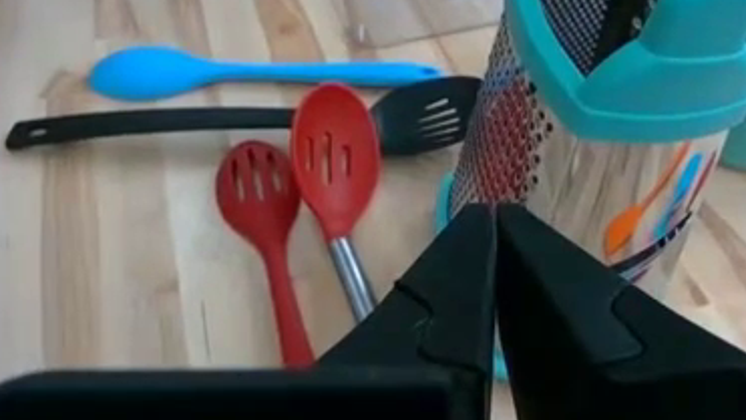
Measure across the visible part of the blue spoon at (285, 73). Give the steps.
True size ≈ 26.7 cm
Opposite edges: (91, 73), (439, 73)
Size in the image = 439 − 91 = 348 px
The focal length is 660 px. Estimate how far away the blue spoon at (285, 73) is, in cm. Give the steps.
Depth = focal length × true size ÷ size in the image = 660 × 26.7 ÷ 348 = 50.6 cm
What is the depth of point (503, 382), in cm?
36.6
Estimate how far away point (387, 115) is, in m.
0.482
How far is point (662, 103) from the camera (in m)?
0.229
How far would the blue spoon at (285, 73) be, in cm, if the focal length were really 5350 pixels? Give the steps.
Depth = focal length × true size ÷ size in the image = 5350 × 26.7 ÷ 348 = 410.5 cm
